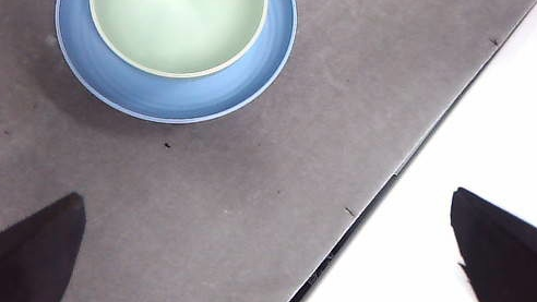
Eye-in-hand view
(1) How far left/right must the TCP travel to sit in line with the blue plate @ column 148, row 96? Use a full sentence.
Solution: The off-center distance of the blue plate @ column 148, row 96 from the gripper centerline is 9.8 cm left.
(2) Moving forward 10 cm along where it's aimed, does the hand stay short of the blue plate @ column 148, row 96?
Solution: Yes.
